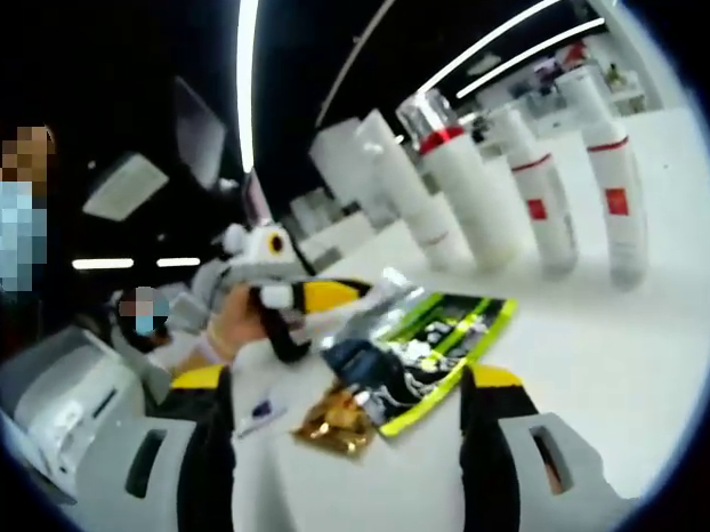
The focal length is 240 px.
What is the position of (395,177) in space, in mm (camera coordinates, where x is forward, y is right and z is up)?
(243, 43, 94)

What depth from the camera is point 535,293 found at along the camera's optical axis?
0.134m

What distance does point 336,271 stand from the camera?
56.9 centimetres

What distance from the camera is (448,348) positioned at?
5.57 inches

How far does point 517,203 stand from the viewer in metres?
0.285

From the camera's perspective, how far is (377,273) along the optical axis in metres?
0.386

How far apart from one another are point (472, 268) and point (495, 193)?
7.9 cm

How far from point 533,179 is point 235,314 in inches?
13.11

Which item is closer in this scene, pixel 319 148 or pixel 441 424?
pixel 441 424

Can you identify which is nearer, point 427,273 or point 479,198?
point 479,198

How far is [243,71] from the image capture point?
157.6 centimetres

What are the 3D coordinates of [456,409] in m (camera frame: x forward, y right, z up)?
(0.102, 0.053, -0.074)

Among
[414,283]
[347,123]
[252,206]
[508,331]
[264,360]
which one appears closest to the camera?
[508,331]

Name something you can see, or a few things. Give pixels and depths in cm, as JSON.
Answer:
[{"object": "tube", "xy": [397, 201], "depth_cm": 26.3}, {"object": "small gold sachet", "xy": [329, 418], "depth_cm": 14.0}]

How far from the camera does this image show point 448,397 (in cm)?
11.2

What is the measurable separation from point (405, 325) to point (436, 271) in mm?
98

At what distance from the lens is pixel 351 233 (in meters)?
2.289

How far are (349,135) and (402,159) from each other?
475.4 centimetres
